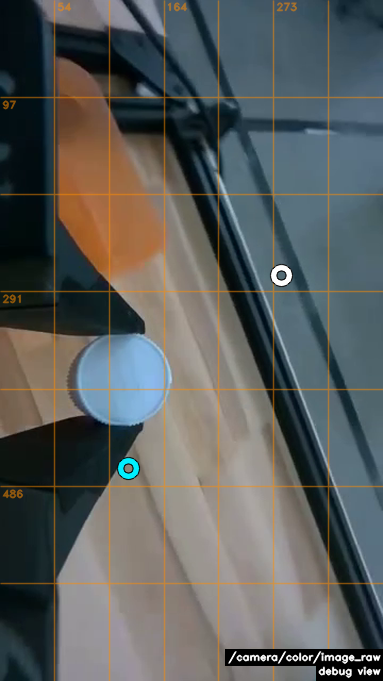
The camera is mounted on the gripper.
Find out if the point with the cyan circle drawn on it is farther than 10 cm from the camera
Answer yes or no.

Yes.

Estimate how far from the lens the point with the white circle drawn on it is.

Around 153.2 cm.

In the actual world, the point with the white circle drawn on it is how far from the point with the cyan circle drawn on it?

Around 142.4 cm.

